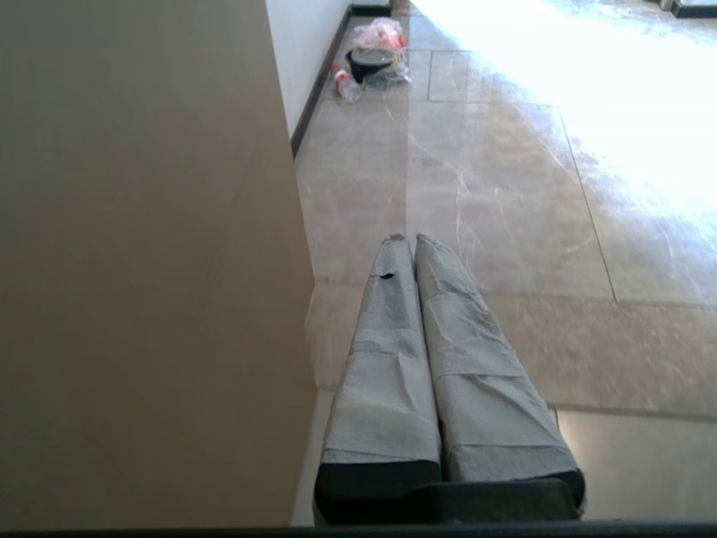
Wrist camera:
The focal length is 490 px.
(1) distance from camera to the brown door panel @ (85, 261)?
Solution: 10.0 in
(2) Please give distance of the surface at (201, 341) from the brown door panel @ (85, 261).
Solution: 6.1 in
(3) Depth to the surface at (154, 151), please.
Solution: 12.4 in
